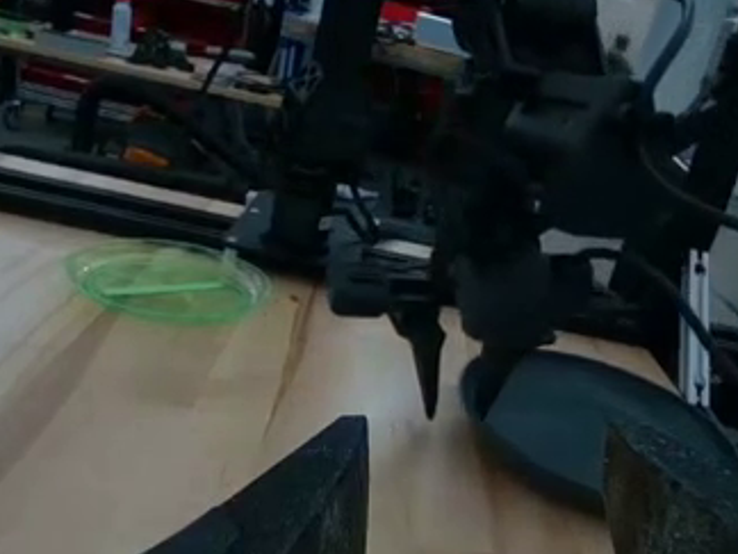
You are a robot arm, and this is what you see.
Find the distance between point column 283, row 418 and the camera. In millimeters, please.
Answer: 465 mm.
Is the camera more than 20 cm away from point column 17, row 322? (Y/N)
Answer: Y.
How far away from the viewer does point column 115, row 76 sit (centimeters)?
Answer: 277.6 cm.
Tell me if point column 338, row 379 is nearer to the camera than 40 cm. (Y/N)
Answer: N.
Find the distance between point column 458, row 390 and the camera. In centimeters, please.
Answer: 55.2 cm.
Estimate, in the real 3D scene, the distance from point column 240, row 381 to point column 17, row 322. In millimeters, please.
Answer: 156 mm.
